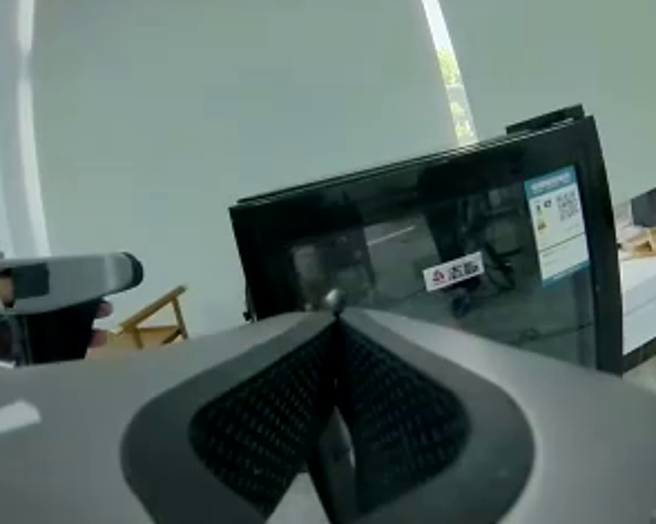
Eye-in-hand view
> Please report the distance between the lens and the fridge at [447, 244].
Estimated at 30.3 centimeters.
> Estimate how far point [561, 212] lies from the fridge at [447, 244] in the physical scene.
Close to 12.7 centimeters.
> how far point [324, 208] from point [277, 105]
Roughly 98.2 centimeters in a straight line.
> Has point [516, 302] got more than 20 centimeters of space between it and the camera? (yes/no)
yes
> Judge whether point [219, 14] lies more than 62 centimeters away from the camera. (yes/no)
yes
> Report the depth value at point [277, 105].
About 111.1 centimeters.
